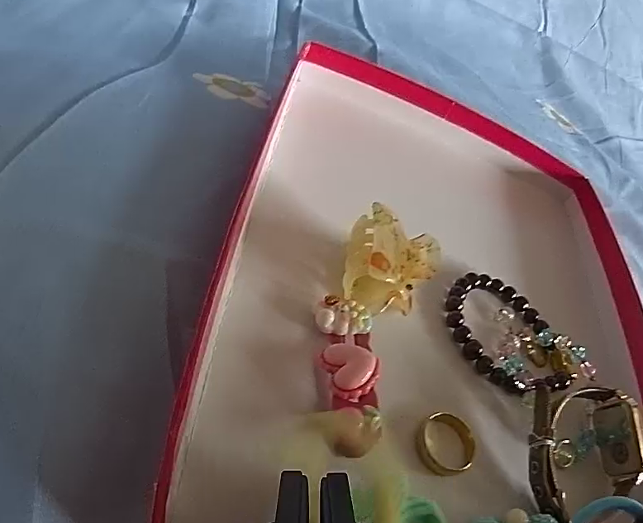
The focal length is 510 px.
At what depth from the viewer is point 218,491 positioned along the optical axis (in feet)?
0.42

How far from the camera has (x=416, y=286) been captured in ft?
0.71

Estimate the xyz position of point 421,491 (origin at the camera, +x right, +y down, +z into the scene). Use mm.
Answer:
(33, 74, 152)

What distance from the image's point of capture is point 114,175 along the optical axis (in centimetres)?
18.4

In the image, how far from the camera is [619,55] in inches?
19.09

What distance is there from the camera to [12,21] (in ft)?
0.88

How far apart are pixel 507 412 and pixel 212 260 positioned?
0.422 ft

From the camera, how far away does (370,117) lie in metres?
0.30

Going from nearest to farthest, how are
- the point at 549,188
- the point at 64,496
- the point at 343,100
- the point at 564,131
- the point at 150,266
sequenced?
the point at 64,496
the point at 150,266
the point at 343,100
the point at 549,188
the point at 564,131

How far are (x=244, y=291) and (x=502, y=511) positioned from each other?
0.400ft

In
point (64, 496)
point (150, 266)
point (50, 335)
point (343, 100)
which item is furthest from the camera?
point (343, 100)

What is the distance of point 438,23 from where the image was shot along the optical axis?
43.2 centimetres

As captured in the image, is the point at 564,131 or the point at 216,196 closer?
the point at 216,196

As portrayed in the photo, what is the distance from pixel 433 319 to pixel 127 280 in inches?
4.79

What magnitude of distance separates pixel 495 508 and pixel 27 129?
23.8 centimetres

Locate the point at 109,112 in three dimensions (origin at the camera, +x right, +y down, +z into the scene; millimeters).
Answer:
(-92, -70, 207)

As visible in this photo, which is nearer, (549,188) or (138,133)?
(138,133)

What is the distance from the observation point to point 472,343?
0.20 m

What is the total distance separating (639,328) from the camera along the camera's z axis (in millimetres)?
234

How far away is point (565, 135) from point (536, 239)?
0.18 metres

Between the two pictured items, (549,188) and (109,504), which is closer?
(109,504)

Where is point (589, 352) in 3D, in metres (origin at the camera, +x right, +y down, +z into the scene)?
(0.140, 0.042, 0.237)

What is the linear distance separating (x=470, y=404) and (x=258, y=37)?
296 mm
